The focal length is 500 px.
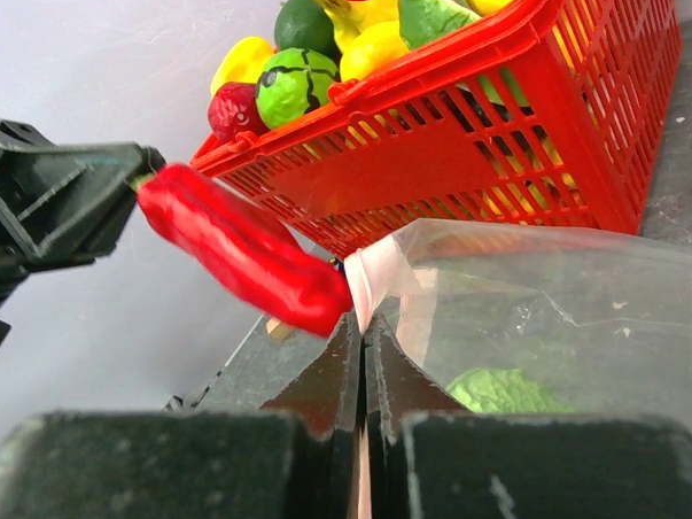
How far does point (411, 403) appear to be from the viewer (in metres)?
0.081

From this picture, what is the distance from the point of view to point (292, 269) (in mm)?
220

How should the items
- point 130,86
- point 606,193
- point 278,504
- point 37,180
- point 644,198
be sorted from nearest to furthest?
point 278,504, point 37,180, point 606,193, point 644,198, point 130,86

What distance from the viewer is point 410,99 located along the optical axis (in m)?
0.324

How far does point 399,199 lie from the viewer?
0.462 metres

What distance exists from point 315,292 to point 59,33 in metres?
0.642

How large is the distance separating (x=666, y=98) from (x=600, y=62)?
6.85 inches

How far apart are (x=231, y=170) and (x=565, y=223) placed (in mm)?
333

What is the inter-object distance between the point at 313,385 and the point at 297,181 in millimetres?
434

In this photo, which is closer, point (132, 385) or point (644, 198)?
point (644, 198)

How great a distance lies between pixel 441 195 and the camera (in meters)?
0.429

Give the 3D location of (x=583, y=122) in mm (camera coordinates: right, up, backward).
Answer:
(151, 87, -308)

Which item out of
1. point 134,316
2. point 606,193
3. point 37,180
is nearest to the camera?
point 37,180

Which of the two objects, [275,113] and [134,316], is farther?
[134,316]

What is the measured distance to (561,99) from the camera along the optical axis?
293 mm

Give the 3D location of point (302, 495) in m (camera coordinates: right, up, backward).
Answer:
(-0.003, -0.018, -0.038)

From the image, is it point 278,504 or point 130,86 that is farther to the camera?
point 130,86

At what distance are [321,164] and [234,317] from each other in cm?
44.8

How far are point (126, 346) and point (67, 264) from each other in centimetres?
50.0

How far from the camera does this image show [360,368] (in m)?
0.104

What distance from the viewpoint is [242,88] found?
495 mm

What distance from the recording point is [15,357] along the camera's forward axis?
0.688 metres

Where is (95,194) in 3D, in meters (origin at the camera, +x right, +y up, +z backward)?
(-0.139, 0.036, -0.283)
